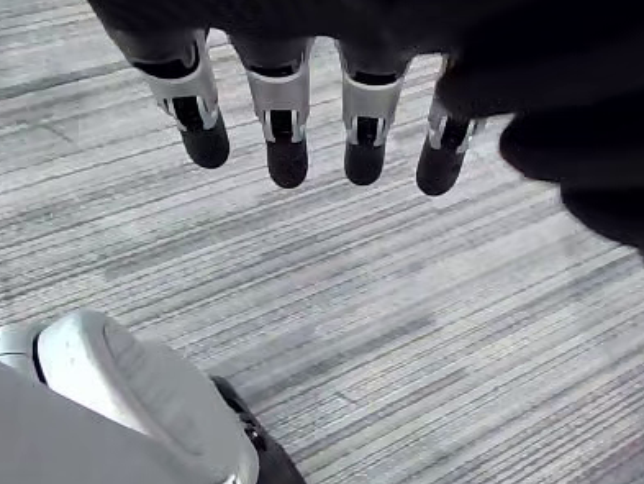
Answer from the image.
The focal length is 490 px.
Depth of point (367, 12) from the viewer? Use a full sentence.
The camera sees point (367, 12) at a depth of 0.067 m.
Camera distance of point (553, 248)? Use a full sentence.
The camera's distance to point (553, 248) comes out to 0.583 m.
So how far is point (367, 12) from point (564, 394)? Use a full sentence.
The distance of point (367, 12) from point (564, 394) is about 0.554 m.
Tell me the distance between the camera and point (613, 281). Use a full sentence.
The camera sees point (613, 281) at a depth of 0.572 m.
